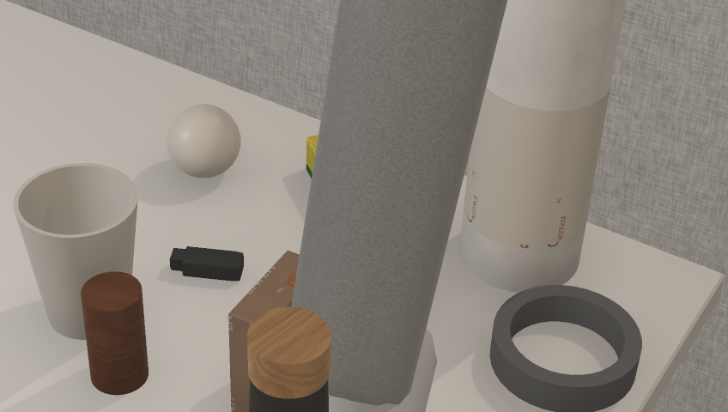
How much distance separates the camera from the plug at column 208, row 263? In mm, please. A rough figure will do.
Depth: 956 mm.
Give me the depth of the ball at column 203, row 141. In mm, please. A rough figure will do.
Close to 1020 mm.
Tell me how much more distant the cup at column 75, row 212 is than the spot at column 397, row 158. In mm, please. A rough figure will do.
Something like 325 mm.
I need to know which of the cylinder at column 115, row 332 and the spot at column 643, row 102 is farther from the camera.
It's the spot at column 643, row 102.
